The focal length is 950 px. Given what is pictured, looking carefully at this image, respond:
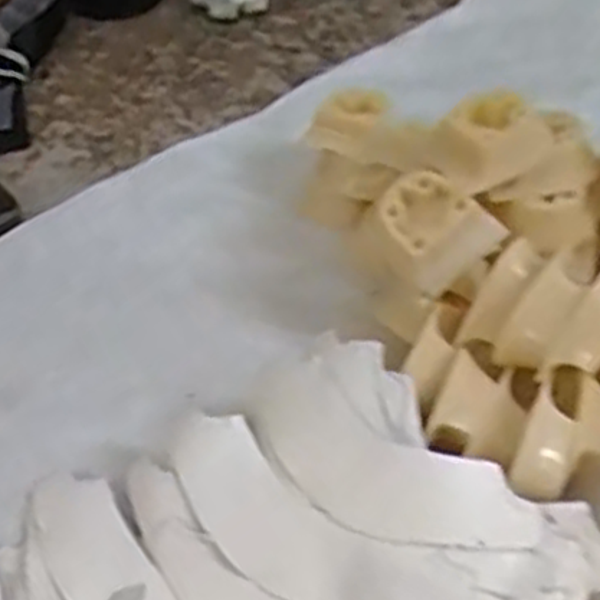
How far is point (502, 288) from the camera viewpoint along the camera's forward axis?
345mm

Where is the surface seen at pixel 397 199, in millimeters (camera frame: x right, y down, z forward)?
(37, -38, 373)

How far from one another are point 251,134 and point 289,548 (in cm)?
26.2

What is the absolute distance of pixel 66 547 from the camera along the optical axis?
0.326m

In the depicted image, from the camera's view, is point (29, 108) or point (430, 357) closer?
point (430, 357)

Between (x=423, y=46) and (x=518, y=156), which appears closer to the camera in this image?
(x=518, y=156)

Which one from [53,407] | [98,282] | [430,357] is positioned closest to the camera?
[430,357]

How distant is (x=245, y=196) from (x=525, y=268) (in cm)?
17.2

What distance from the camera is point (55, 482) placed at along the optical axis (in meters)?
0.351

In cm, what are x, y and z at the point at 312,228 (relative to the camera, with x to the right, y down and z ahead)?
(0.6, -3.4, 45.8)

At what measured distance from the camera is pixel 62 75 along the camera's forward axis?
0.571m

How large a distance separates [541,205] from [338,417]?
12.7 cm

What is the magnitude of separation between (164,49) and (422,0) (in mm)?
166

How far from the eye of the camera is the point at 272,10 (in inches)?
24.25

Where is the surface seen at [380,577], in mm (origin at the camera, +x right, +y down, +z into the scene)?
(26, 89, 301)

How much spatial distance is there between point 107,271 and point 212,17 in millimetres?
252

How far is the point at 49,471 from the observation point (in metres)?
0.356

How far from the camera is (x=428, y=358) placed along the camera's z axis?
341 millimetres

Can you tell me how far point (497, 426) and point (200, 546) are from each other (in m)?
0.111

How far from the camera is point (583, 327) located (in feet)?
1.090

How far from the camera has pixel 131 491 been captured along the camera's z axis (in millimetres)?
334

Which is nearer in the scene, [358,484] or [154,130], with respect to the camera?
[358,484]

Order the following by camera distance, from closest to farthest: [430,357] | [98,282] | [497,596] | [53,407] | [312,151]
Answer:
[497,596], [430,357], [53,407], [98,282], [312,151]
